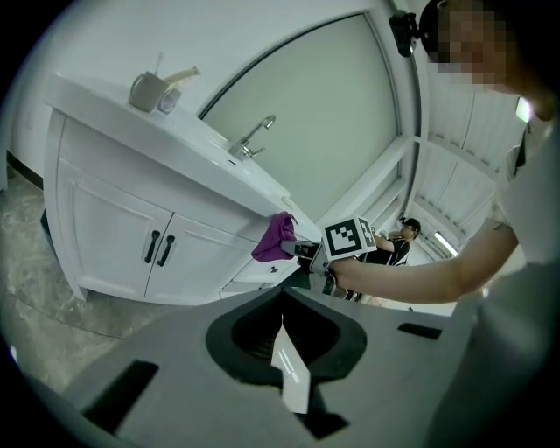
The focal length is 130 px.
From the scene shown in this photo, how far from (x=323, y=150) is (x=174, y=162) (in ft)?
3.796

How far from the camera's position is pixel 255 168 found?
2.445 feet

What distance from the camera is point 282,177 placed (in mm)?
1027

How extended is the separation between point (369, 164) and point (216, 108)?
1783mm

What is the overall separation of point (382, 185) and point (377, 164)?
669 mm

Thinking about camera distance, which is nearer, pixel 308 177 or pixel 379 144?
pixel 308 177

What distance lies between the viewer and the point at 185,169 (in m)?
0.180

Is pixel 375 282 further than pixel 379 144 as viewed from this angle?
No

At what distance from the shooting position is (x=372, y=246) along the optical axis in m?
0.193

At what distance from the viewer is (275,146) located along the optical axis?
0.848 meters

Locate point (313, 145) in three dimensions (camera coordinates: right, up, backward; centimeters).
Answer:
(26.9, 62.7, -97.1)

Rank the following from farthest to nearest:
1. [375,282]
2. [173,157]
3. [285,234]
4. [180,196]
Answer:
[285,234]
[180,196]
[375,282]
[173,157]

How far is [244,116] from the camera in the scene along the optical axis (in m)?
0.648

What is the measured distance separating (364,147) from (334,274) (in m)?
1.634

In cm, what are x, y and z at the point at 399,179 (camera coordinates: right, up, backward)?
(246.5, 88.8, -212.2)

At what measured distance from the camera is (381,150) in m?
1.421

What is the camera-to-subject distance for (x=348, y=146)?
3.704ft
